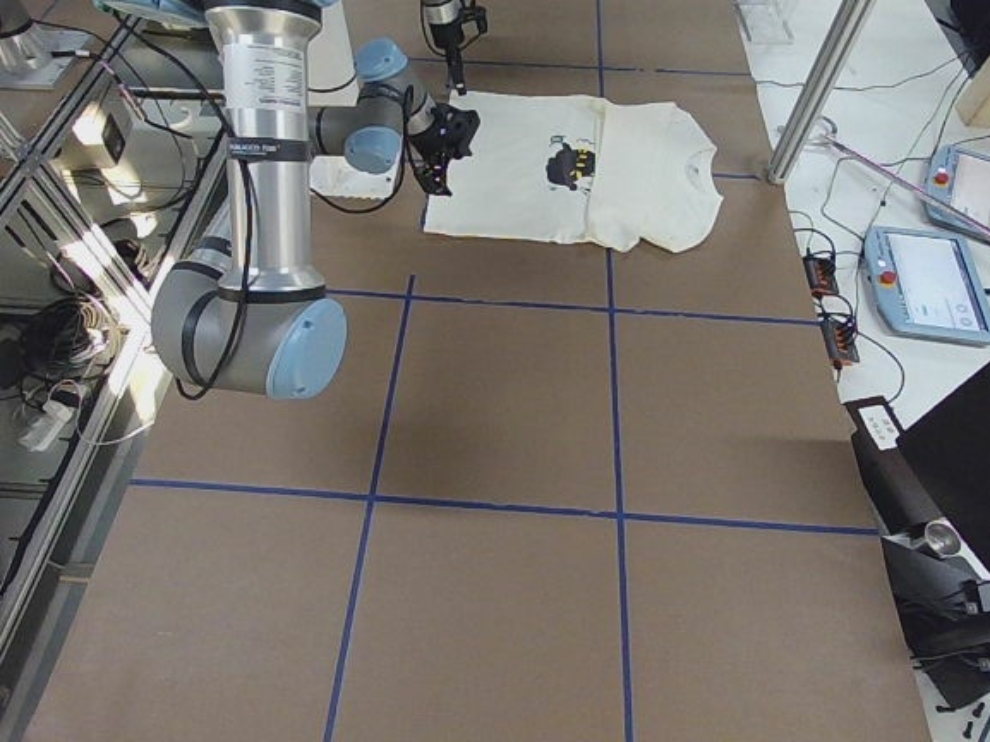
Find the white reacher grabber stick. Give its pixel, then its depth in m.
(983, 227), 1.439 m
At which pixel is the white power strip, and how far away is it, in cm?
(54, 416), 184.3 cm
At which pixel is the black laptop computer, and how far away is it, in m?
(980, 452), 0.863 m
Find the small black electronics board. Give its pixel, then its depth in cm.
(820, 268), 137.7 cm
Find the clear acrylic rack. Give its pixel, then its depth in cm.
(767, 18), 201.1 cm
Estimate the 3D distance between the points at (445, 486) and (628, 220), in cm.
68.2
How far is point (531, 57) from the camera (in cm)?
172.4
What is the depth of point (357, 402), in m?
1.12
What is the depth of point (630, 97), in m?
1.63
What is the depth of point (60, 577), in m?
1.74
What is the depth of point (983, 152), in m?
1.66
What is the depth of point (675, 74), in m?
1.69
